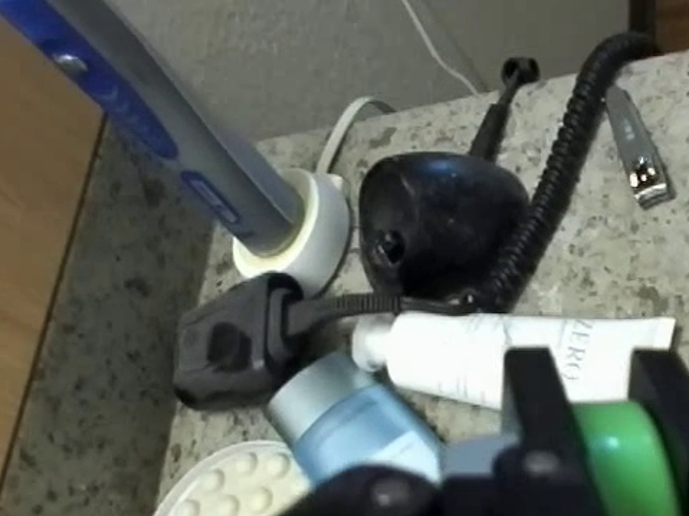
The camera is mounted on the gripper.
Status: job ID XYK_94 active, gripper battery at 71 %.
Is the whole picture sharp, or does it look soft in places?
It looks somewhat soft and grainy, especially close to the camera at the bottom.
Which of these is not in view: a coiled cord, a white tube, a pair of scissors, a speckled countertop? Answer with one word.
Scissors
Is the upright electric toothbrush at (143, 107) less than 70cm away from where the picture was taken? Return a boolean.
True
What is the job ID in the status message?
The job ID is XYK_94.
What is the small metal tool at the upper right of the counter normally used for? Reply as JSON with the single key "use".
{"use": "trimming nails"}
From where this photo was taken, how far away is point (297, 351), in cm? Number only.
39.8
